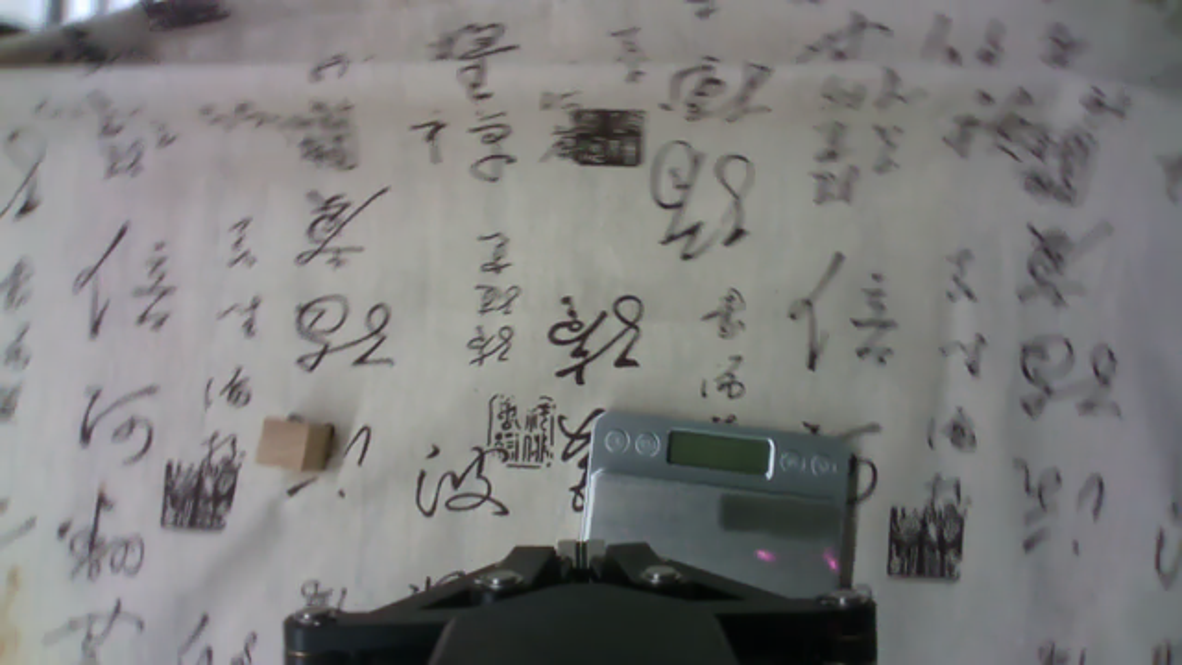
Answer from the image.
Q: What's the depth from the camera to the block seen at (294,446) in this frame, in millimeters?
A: 332
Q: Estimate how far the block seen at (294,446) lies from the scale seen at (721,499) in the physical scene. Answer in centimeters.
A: 17.1
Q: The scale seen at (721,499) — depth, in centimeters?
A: 33.4
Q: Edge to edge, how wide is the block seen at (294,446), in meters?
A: 0.019
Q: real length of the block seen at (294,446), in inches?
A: 1.1
